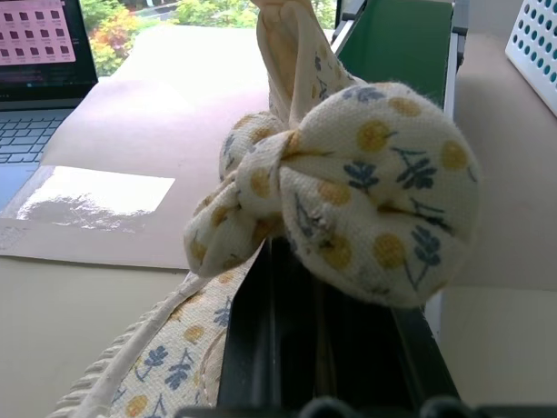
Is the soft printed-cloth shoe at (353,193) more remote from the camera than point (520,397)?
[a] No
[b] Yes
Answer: a
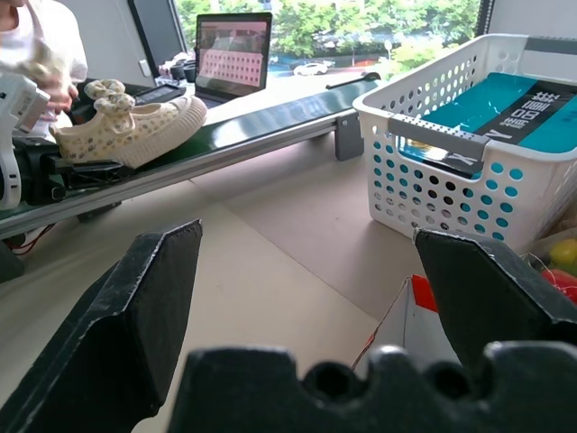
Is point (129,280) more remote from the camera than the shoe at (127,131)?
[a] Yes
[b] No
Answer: b
